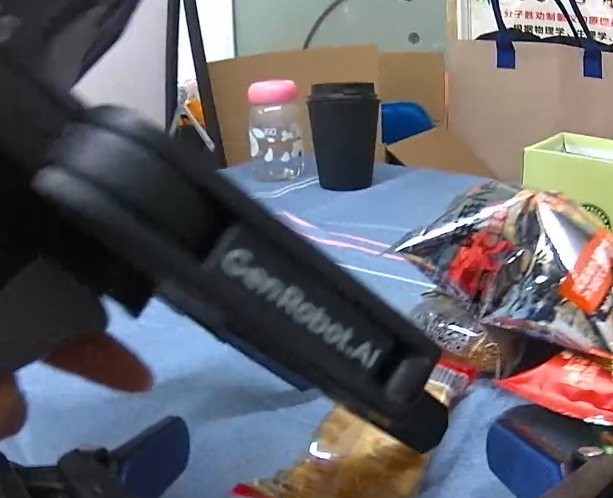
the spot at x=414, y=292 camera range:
30.5 cm
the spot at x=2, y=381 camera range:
10.4 cm
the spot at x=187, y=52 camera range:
85.6 cm
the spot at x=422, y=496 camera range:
15.0 cm
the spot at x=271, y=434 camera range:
18.9 cm
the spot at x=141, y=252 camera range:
7.6 cm
